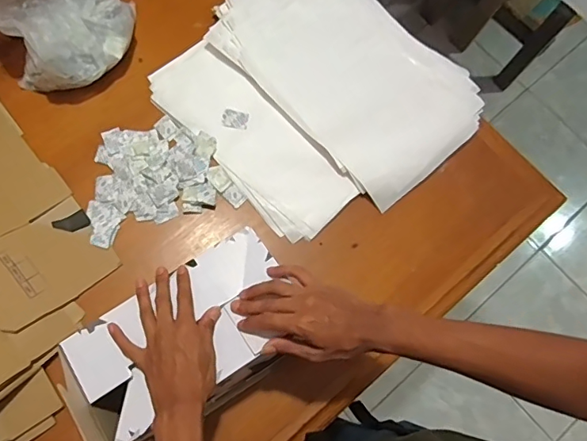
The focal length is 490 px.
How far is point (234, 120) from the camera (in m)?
0.783
